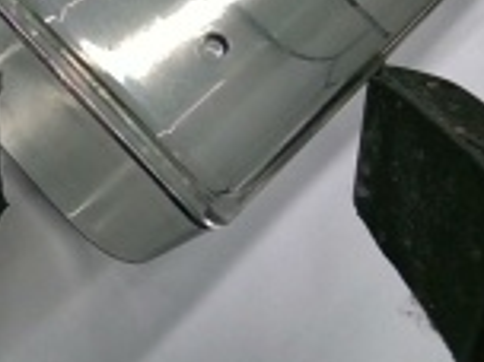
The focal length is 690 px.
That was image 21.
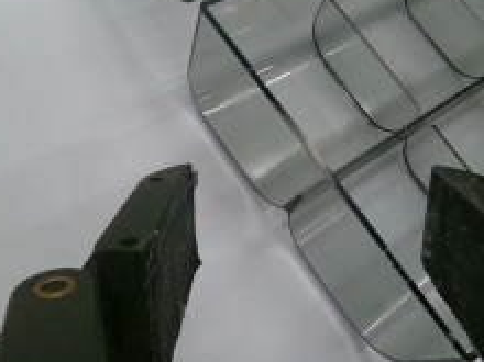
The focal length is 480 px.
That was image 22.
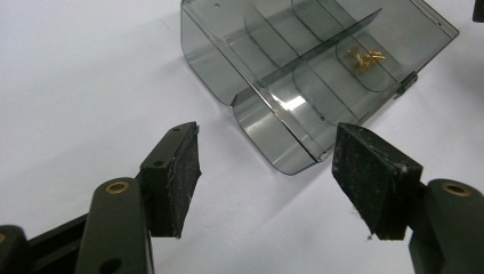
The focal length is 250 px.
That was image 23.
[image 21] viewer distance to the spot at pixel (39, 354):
11.8 cm.
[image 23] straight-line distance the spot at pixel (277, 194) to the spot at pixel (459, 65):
26.5 cm.
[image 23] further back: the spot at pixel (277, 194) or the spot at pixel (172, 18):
The spot at pixel (172, 18).
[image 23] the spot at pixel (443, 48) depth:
19.7 cm.
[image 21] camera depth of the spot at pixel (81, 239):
12.6 cm.
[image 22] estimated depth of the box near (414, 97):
20.5 cm.
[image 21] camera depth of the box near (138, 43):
14.0 cm.
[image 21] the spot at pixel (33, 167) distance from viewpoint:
11.6 cm.
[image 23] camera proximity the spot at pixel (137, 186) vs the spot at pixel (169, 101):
The spot at pixel (137, 186).
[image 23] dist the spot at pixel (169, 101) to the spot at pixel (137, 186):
11.2 cm.
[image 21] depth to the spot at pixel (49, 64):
8.3 cm.
